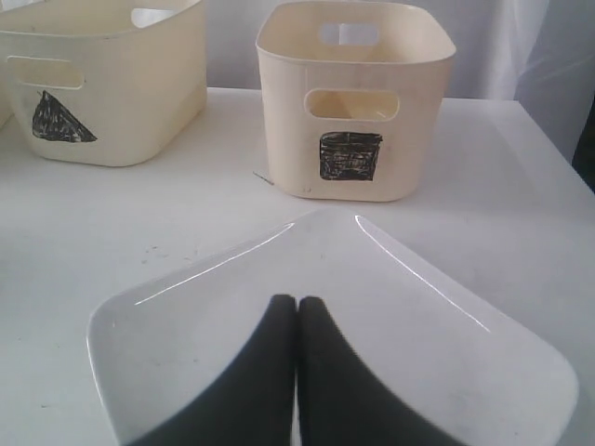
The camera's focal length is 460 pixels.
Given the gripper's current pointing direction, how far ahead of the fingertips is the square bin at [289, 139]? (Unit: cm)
30.8 cm
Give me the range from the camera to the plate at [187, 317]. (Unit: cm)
33.9 cm
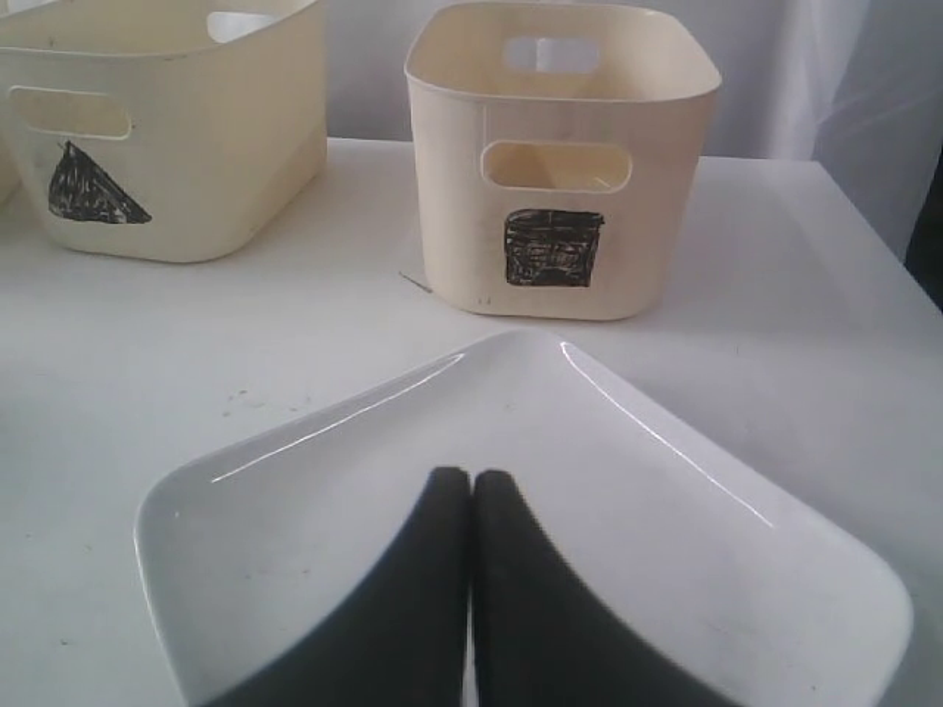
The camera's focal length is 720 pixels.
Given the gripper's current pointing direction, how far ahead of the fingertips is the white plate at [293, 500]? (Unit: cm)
19.0 cm
